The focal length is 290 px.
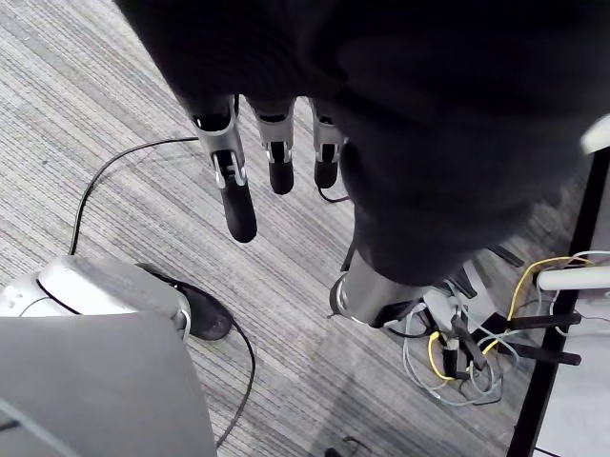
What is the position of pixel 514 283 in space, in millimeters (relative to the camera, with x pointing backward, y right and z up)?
(-783, 547, -119)

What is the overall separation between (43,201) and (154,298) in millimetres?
304

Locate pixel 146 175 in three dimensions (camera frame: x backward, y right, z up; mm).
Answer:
(-524, -308, 117)

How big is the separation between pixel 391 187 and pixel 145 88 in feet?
2.108

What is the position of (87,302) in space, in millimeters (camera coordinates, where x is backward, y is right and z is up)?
(-235, -186, -52)

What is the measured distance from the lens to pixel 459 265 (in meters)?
0.085

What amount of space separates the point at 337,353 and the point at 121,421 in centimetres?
50.5

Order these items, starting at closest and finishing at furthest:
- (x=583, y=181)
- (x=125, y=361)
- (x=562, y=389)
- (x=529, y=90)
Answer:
(x=529, y=90), (x=125, y=361), (x=562, y=389), (x=583, y=181)

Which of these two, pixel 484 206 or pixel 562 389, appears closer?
pixel 484 206

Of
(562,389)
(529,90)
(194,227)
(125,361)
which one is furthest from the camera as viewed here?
(562,389)

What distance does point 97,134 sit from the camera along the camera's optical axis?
50.2cm

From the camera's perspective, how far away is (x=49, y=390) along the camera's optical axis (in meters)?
0.103

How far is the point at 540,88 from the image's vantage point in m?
0.044

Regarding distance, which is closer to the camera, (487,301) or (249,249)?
(249,249)

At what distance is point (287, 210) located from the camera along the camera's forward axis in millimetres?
610

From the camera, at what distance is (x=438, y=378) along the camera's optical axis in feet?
2.117

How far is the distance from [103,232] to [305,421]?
0.490 metres

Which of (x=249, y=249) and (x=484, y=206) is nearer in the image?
(x=484, y=206)

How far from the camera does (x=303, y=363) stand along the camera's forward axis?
55.0 centimetres

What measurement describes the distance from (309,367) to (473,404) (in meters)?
0.414

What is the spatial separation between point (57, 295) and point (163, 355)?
0.445 feet

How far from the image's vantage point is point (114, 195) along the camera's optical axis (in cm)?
50.1

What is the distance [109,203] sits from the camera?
0.497 m
